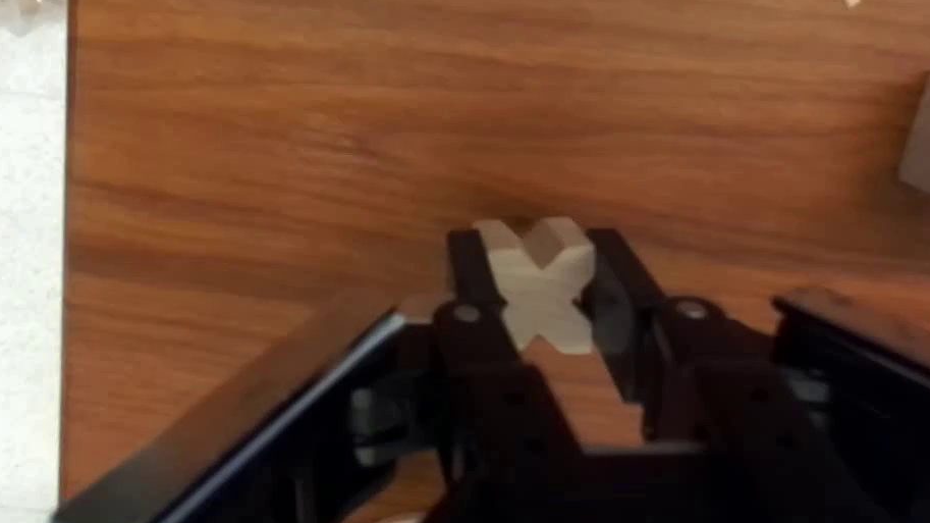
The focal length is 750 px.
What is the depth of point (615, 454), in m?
0.10
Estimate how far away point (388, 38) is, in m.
0.18
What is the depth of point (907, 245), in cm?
19.4
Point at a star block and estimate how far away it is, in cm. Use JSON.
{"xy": [546, 294], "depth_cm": 16.1}
